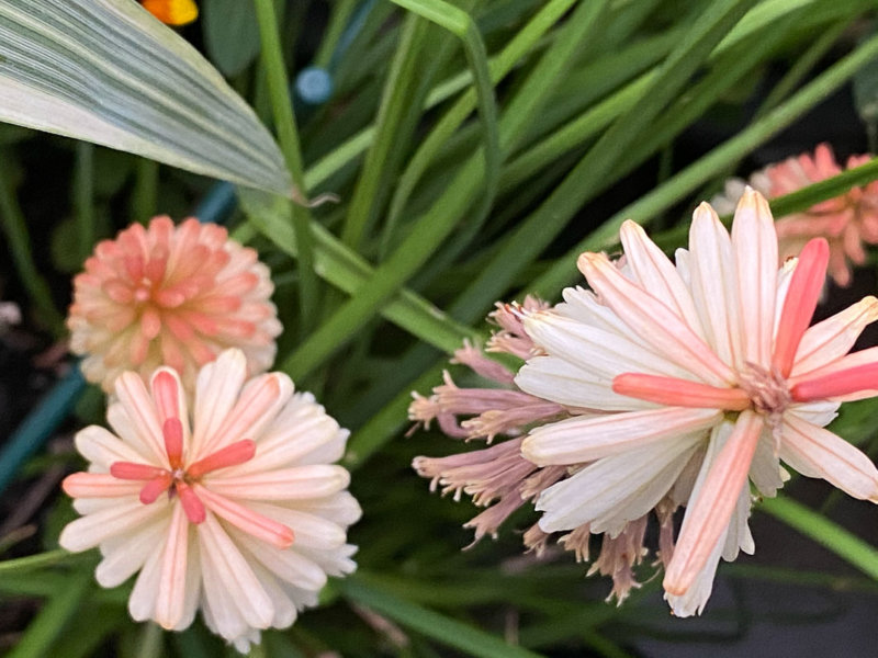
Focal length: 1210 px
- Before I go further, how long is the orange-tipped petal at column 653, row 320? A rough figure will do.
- Roughly 3 centimetres at its longest.
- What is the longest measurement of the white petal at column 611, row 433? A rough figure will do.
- Around 3 centimetres, longest side.
